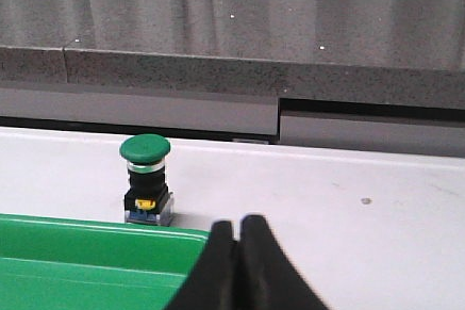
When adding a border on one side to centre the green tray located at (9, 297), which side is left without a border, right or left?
right
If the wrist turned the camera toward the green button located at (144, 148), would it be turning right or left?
left
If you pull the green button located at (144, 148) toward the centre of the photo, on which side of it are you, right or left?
right
